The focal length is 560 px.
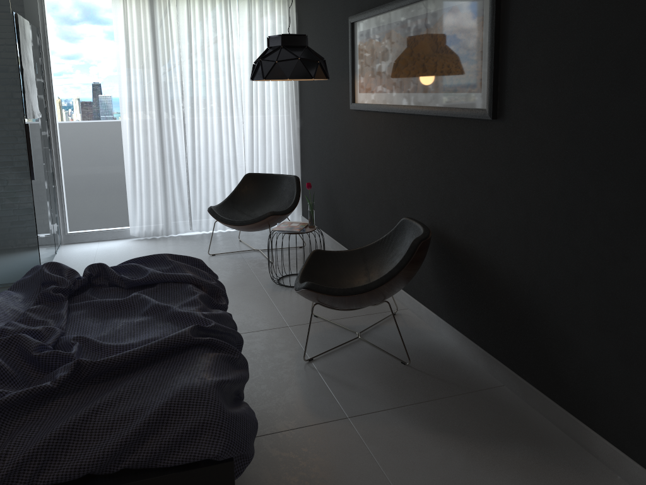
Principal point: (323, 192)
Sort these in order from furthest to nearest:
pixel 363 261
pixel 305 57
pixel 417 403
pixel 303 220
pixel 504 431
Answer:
pixel 303 220
pixel 305 57
pixel 363 261
pixel 417 403
pixel 504 431

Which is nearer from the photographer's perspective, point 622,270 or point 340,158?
point 622,270

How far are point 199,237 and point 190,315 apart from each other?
11.7ft

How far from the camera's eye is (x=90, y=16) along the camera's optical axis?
5.42 metres

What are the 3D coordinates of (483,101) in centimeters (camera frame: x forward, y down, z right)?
(284, -46, 82)

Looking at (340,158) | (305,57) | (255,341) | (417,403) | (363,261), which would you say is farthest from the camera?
(340,158)

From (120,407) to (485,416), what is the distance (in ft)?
5.36

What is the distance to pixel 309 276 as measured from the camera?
136 inches

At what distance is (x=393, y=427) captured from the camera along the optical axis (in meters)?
2.50

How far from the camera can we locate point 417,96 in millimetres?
3499

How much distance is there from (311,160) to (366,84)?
5.48 ft

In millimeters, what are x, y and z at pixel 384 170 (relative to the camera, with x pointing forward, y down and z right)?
(4074, -165, 450)

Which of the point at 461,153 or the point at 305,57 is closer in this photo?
the point at 461,153

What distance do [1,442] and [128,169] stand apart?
13.8ft

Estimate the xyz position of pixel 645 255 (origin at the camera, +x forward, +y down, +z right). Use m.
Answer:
(1.99, 0.22, 1.15)

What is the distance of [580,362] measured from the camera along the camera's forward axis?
2.33m

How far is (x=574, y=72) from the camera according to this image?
2247mm

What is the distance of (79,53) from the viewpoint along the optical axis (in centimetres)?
544

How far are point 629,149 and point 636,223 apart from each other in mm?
268

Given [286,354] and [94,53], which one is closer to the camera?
[286,354]

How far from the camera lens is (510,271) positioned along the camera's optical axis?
108 inches

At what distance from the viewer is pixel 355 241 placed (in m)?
4.75

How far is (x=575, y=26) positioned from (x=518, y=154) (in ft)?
2.07
